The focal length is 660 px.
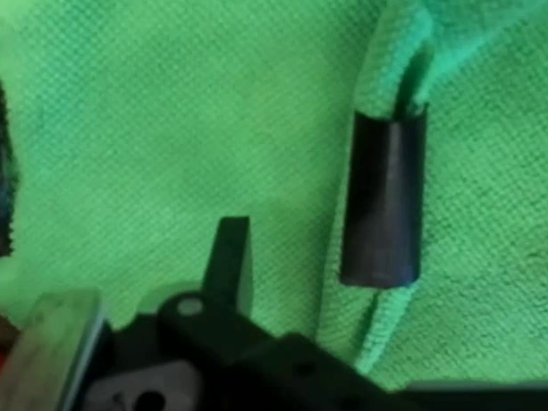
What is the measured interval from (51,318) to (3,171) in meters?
0.085

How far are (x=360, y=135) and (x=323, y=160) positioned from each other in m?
0.022

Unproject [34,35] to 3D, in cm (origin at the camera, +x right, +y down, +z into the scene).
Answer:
(-6.1, -4.4, 17.1)

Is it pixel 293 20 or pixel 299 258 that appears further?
pixel 299 258

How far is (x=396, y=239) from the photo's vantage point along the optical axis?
167 mm

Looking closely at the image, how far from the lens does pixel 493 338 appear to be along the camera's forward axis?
0.180 m

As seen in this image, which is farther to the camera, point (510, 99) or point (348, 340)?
point (348, 340)

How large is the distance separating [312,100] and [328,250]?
0.139 feet

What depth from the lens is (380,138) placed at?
157 millimetres

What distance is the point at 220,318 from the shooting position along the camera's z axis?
0.113 meters

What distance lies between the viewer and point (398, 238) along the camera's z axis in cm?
16.7

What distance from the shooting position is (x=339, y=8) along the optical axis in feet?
0.530

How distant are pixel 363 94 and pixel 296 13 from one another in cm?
2.8

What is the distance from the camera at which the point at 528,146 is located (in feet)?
0.534

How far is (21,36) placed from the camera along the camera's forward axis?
0.171m

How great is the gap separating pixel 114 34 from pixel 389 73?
7.2cm

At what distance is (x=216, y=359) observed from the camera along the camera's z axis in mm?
100

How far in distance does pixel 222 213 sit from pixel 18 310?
0.067m

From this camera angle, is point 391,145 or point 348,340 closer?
point 391,145

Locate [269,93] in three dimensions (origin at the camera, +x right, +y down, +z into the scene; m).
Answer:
(-0.001, -0.030, 0.174)

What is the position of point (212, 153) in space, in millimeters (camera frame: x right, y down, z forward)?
(-17, -15, 182)
